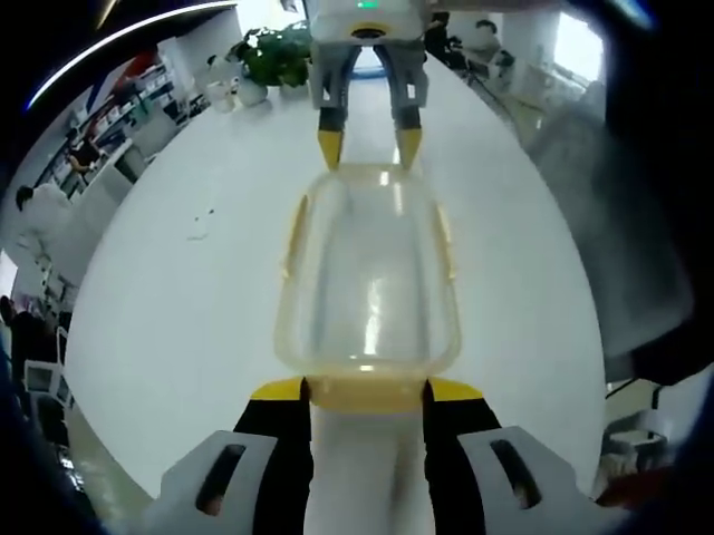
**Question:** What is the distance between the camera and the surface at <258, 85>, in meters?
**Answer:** Approximately 0.539 m

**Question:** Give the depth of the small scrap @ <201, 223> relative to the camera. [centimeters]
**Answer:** Approximately 32.9 cm

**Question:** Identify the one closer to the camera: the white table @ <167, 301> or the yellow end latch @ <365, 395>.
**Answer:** The yellow end latch

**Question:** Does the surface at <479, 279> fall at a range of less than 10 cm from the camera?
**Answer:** No

